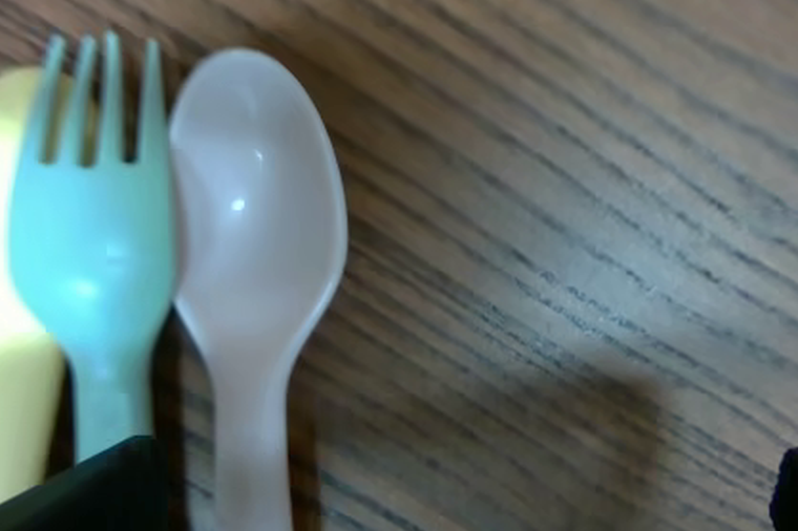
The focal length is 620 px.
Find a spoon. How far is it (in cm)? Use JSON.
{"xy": [258, 182], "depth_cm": 10.7}
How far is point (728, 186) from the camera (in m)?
0.123
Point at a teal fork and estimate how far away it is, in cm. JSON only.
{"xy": [94, 201], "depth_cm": 10.0}
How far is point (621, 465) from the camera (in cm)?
12.3
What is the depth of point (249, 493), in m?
0.115
